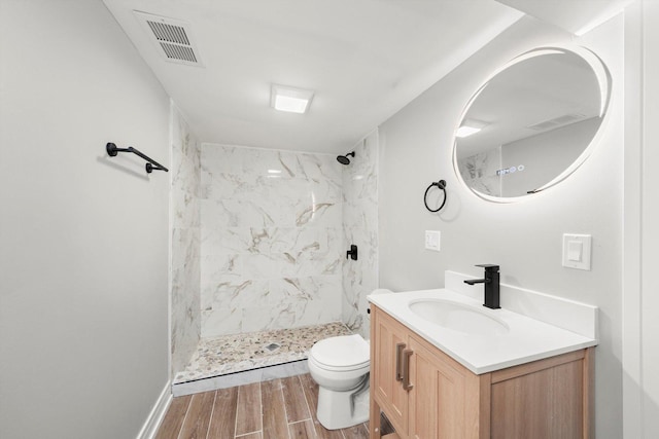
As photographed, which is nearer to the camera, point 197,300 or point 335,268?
point 197,300

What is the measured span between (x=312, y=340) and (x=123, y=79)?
8.67 ft

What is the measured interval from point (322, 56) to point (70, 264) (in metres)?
1.45

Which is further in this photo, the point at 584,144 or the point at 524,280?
the point at 524,280

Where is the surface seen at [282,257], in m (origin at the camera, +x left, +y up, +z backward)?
(0.58, -0.47, -3.05)

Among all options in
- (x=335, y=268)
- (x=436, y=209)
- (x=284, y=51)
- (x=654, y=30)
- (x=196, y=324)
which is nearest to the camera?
(x=654, y=30)

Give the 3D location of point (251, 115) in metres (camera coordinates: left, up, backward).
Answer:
(0.65, 0.87, -2.06)

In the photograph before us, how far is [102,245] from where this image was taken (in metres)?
1.07

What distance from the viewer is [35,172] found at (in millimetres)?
752

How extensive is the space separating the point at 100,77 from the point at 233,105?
36.3 inches

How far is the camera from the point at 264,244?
9.84ft

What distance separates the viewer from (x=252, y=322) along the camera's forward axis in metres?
2.93

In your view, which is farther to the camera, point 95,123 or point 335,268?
point 335,268

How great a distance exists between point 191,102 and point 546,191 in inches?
88.2

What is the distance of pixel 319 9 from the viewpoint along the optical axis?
3.41ft

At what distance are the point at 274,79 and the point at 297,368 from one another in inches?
91.2

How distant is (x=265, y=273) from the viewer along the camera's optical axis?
2994mm

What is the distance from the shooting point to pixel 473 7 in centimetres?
102

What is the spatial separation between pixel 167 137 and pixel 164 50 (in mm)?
624

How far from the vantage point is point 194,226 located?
8.21ft

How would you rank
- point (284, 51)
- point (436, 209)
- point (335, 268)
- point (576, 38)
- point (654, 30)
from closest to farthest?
1. point (654, 30)
2. point (576, 38)
3. point (284, 51)
4. point (436, 209)
5. point (335, 268)

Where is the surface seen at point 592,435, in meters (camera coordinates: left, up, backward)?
(-0.89, -0.73, -0.83)

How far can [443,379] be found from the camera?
2.73 feet
